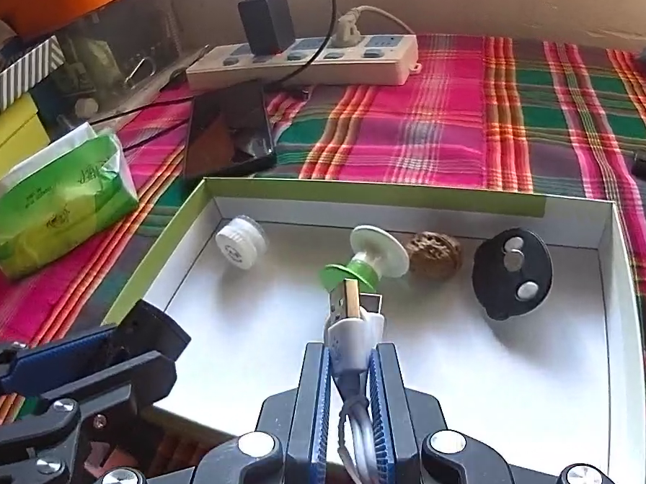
Which side should I shove the white tray seen at x=549, y=384 from, left or right, so it slides out of the frame across the closer side edge?
(a) left
(b) right
(a)

Pushing the white tray seen at x=549, y=384 leftward: does that bring it nearer the image centre?
(a) no
(b) yes
(b)

